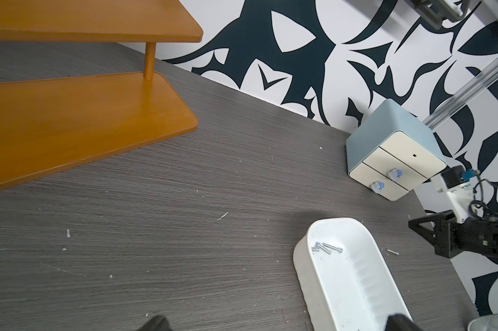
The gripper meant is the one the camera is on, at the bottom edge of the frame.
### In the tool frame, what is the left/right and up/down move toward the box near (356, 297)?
Right: 0.152 m, down: 0.254 m

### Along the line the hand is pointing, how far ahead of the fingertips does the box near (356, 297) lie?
0.240 m

